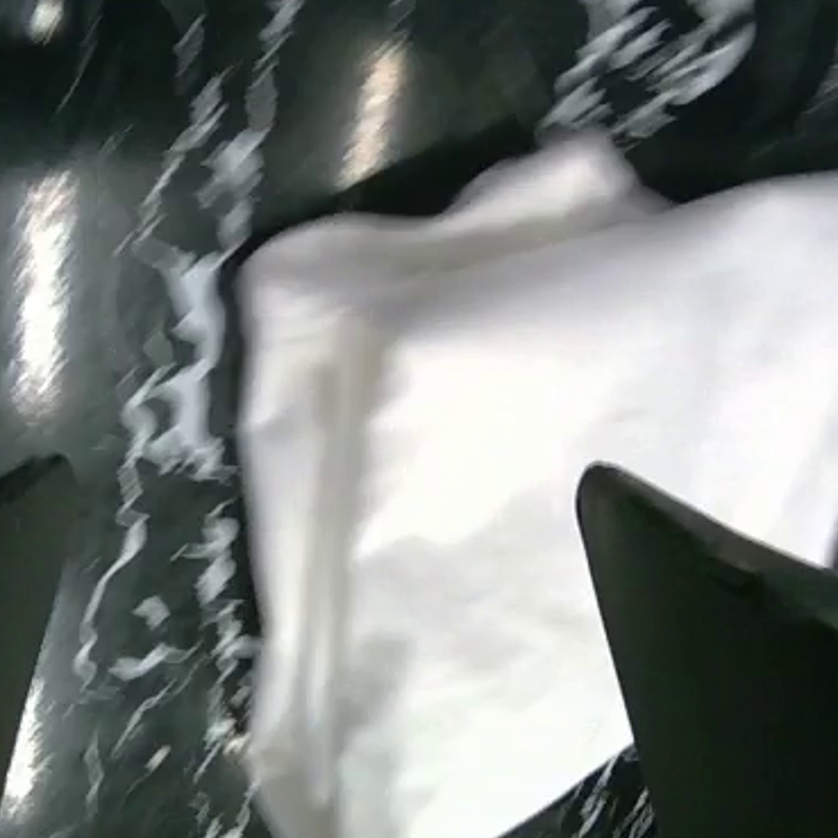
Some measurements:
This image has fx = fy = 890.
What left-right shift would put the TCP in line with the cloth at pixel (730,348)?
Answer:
120 mm to the right.
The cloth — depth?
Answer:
Around 266 mm.
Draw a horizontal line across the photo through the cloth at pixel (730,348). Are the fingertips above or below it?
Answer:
Below.
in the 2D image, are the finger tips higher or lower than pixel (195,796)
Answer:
Higher.
